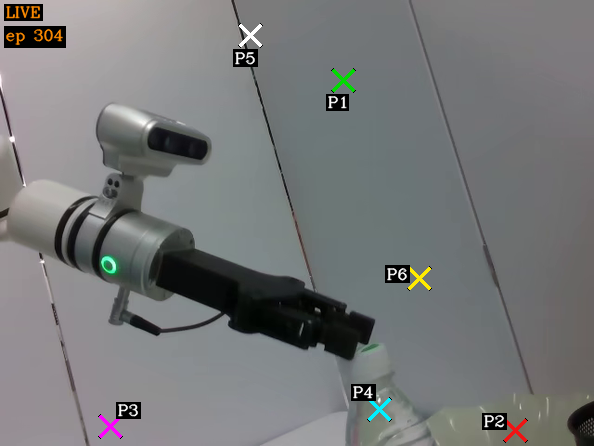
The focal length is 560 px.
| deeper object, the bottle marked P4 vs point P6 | point P6 |
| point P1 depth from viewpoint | 78.6 cm |
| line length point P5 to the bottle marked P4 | 78.8 cm |
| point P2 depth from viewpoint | 55.5 cm |
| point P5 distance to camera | 98.6 cm |
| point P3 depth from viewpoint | 80.2 cm |
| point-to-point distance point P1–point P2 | 48.8 cm |
